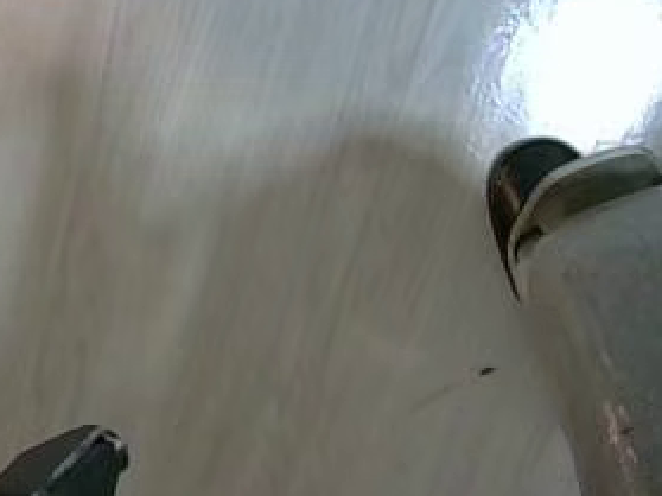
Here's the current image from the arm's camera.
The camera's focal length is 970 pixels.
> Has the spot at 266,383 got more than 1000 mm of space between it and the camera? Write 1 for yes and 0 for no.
0
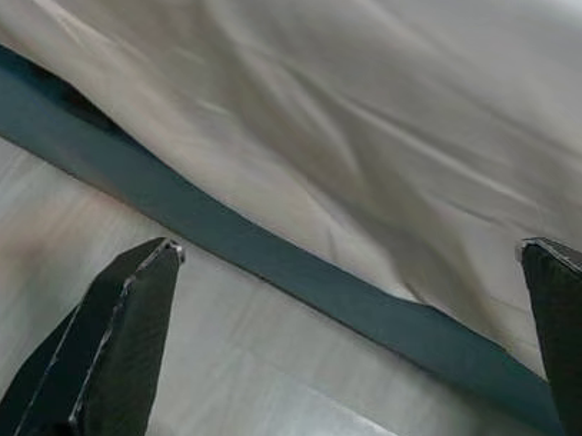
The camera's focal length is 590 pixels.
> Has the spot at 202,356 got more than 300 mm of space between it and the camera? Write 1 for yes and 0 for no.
1
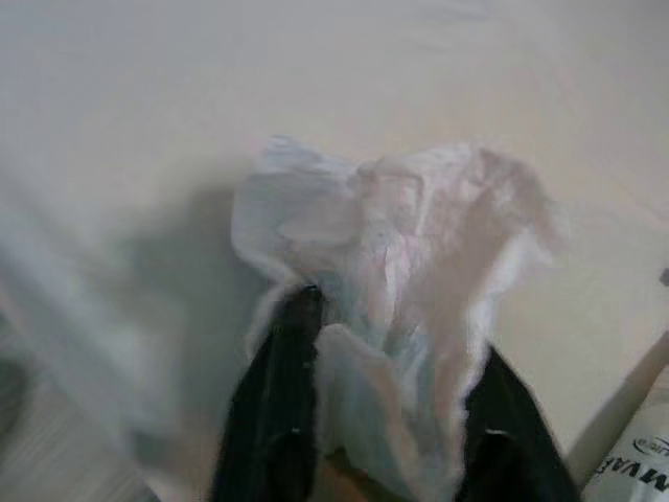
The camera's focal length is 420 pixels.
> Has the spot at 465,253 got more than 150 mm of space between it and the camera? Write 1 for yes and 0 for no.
0
